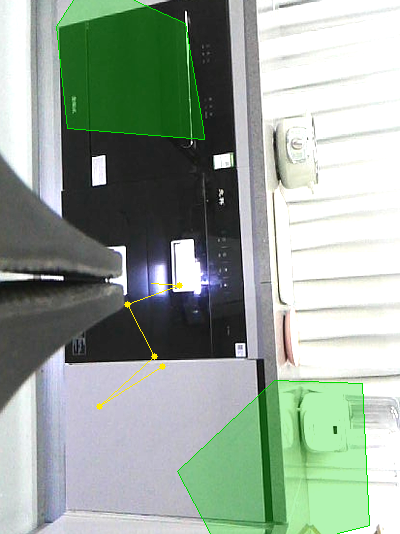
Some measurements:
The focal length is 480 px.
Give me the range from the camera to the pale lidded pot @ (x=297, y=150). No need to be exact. approx. 1.6 meters
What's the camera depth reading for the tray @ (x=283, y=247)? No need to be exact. approx. 1.7 meters
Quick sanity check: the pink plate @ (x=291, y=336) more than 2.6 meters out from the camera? no
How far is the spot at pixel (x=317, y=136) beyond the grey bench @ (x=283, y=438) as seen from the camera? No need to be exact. approx. 0.7 meters
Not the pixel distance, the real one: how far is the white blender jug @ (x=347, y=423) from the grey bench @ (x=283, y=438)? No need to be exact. approx. 0.5 meters
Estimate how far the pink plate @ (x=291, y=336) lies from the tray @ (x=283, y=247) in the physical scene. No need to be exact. approx. 0.3 meters
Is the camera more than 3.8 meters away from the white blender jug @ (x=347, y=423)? no
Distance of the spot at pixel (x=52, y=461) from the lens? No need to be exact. approx. 1.6 meters
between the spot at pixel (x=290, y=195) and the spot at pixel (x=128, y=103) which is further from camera the spot at pixel (x=290, y=195)
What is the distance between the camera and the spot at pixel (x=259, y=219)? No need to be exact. approx. 1.5 meters
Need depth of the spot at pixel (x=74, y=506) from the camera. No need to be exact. approx. 1.6 meters
